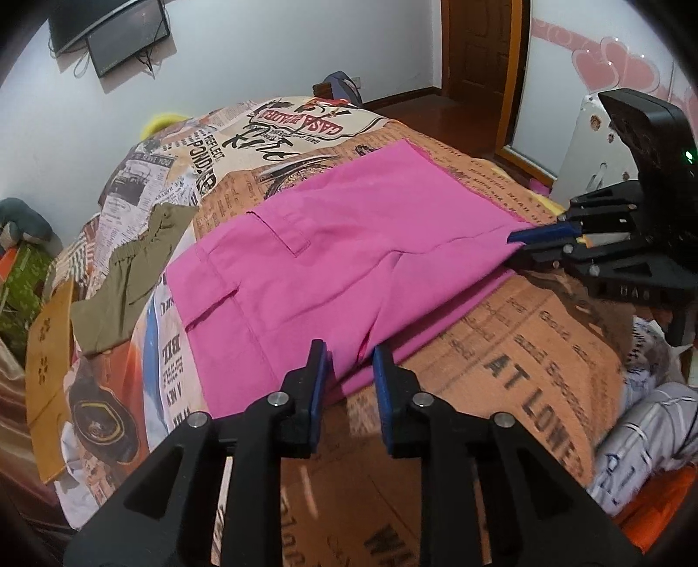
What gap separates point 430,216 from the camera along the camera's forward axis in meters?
0.23

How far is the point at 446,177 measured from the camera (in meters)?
0.31

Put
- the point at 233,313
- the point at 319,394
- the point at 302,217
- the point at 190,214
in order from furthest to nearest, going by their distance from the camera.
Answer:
the point at 190,214 > the point at 302,217 > the point at 233,313 > the point at 319,394

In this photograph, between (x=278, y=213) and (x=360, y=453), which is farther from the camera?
(x=278, y=213)

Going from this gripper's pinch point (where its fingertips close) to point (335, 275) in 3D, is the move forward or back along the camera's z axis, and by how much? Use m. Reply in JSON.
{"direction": "forward", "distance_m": 0.041}

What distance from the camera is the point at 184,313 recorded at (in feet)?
0.56

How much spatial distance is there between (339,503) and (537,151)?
153.1cm

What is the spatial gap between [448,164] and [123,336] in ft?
1.79

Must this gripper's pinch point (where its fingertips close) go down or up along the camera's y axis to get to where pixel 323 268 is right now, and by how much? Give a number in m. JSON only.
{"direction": "up", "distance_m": 0.043}

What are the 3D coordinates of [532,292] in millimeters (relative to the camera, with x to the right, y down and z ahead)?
(120, 8, 147)

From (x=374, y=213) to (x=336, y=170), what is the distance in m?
0.13

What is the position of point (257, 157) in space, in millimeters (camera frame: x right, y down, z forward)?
(-155, -207, 398)

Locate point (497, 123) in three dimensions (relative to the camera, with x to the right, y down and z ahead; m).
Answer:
(1.059, -1.133, 1.465)

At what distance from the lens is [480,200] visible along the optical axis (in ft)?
0.89

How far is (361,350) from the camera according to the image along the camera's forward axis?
0.14 meters

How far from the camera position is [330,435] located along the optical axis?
11.5cm

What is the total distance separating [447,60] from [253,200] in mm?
2297

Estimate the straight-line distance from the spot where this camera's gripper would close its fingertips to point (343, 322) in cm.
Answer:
2.2

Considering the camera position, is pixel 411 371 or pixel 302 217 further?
pixel 302 217

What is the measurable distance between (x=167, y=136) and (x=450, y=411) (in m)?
0.81

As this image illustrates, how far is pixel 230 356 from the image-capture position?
14.5 cm

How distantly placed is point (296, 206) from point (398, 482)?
0.21 metres

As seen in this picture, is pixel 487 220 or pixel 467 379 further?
pixel 487 220

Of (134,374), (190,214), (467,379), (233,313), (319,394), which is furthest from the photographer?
(190,214)

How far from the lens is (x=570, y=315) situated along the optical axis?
4.95 inches

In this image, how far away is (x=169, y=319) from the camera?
207 millimetres

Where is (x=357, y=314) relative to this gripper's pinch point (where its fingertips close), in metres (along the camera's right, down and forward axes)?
(0.005, -0.016, 0.020)
